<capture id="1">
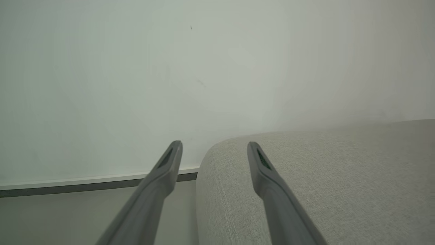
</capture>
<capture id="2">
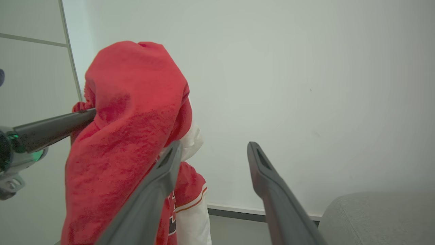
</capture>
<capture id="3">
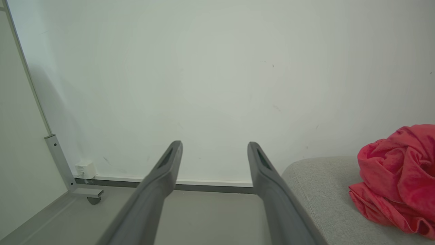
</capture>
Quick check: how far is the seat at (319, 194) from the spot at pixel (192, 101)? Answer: ~0.560 m
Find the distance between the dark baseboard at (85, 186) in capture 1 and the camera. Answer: ~0.674 m
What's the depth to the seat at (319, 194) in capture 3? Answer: ~0.344 m
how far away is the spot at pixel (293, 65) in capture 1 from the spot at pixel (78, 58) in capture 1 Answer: ~0.692 m
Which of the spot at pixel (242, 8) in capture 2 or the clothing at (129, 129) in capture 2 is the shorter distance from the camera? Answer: the clothing at (129, 129) in capture 2
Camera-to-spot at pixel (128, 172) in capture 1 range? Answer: ~0.688 m
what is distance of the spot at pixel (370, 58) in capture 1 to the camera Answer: ~0.622 m
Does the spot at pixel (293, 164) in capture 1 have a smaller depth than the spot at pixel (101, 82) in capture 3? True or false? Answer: true
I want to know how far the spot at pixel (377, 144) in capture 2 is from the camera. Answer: ~0.569 m
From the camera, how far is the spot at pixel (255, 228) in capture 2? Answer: ~0.757 m
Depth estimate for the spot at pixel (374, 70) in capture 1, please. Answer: ~0.652 m
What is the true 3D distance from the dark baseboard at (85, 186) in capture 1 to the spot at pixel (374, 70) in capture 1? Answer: ~1.280 m
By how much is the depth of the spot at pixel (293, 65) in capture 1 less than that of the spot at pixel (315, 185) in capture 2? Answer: 0.090 m
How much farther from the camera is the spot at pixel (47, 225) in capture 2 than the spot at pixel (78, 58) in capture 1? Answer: 0.165 m
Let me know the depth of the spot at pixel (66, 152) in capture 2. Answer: ~0.719 m
